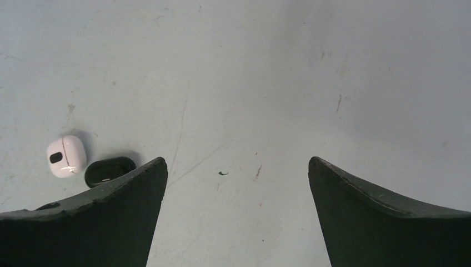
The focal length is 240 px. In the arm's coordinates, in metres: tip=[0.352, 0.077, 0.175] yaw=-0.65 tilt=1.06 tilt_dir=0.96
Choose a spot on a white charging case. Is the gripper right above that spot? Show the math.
White charging case: pixel (66, 150)
Where the gripper would land: (246, 169)
Error right in the picture: about -0.241 m
Error up in the picture: about 0.026 m
Picture right, in the arm's axes = (cos(yaw), sin(yaw)) = (cos(-0.65), sin(-0.65)) = (0.796, -0.605)
Picture up, in the arm's axes = (-sin(yaw), cos(yaw)) = (0.605, 0.796)
Move = error right * picture right + error up * picture up = -0.241 * (0.796, -0.605) + 0.026 * (0.605, 0.796) = (-0.176, 0.167) m
Goal = tip + move = (0.352, 0.077) + (-0.176, 0.167) = (0.176, 0.244) m
Distance to move = sqrt((-0.176)^2 + 0.167^2) = 0.243 m
Lined up (within 0.02 m)? 0.243 >= 0.02, so no
